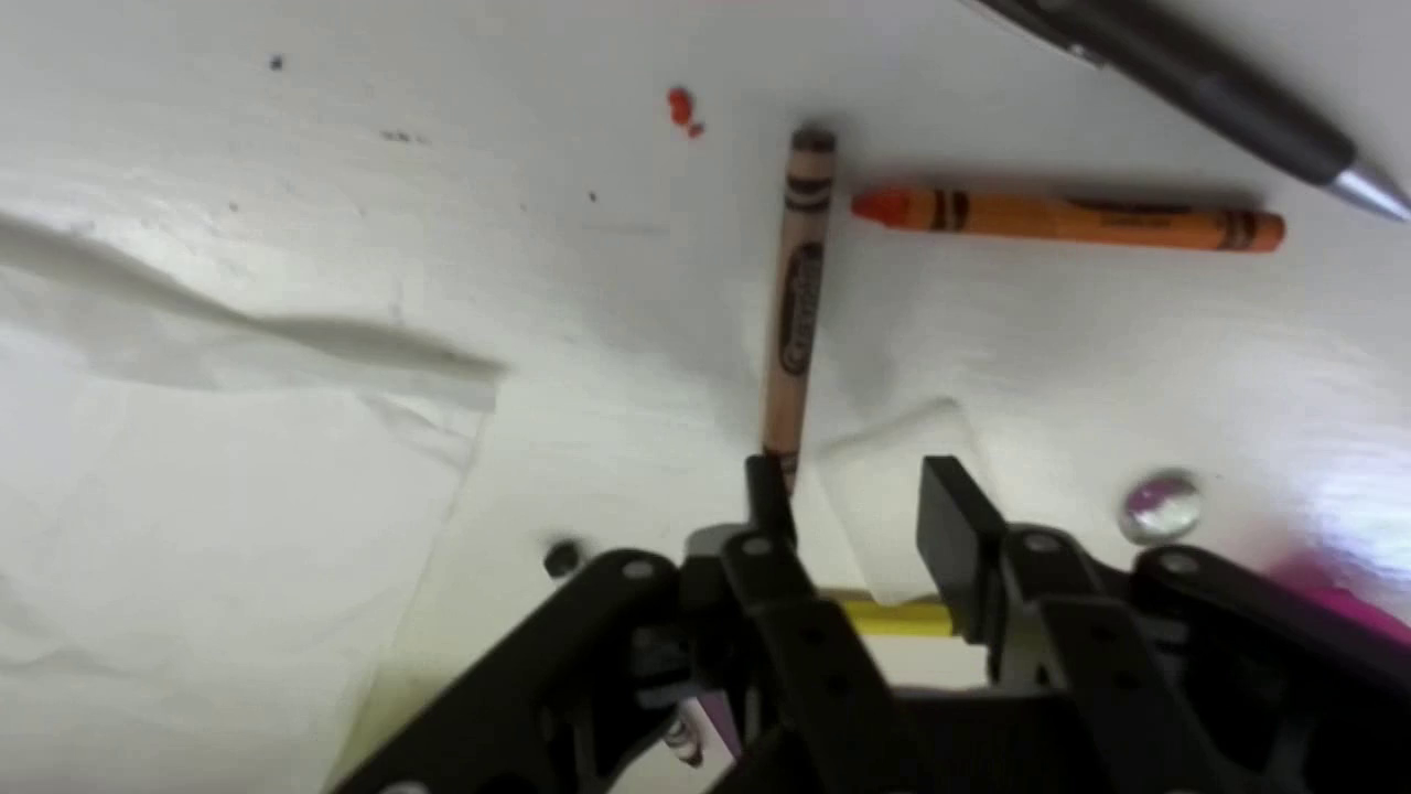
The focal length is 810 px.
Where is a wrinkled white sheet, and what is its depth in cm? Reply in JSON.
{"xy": [221, 528], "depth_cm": 17.5}
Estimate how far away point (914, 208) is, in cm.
14.6
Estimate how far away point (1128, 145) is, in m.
0.15
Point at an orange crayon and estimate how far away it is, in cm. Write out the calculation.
Location: (1092, 221)
Edge pixels: (852, 205), (1284, 234)
Size in pixels = sqrt((1284 - 852)^2 + (234 - 205)^2) = 433 px
True size ≈ 8.5 cm
Distance = focal length * true size / size in pixels = 810 * 8.5 / 433 = 15.9 cm
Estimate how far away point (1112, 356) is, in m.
0.17
